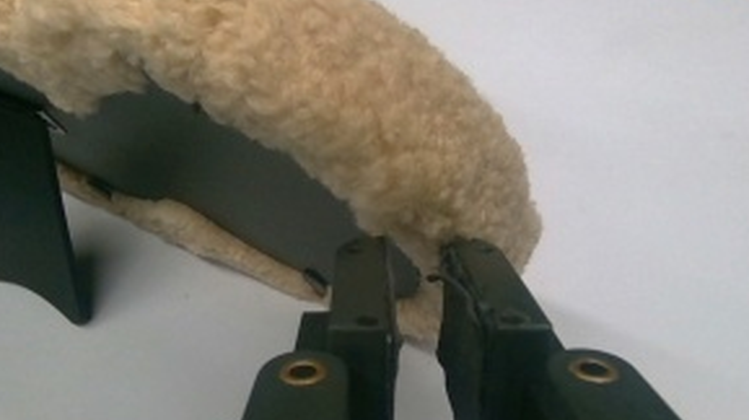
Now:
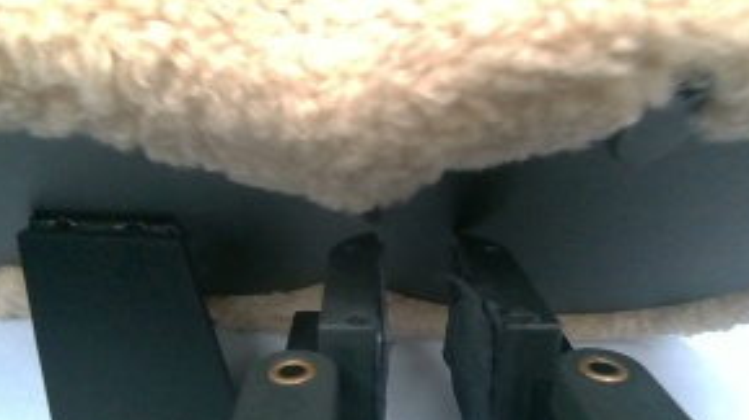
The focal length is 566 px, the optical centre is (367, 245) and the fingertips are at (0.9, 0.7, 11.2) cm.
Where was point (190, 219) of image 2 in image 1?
[51, 111]
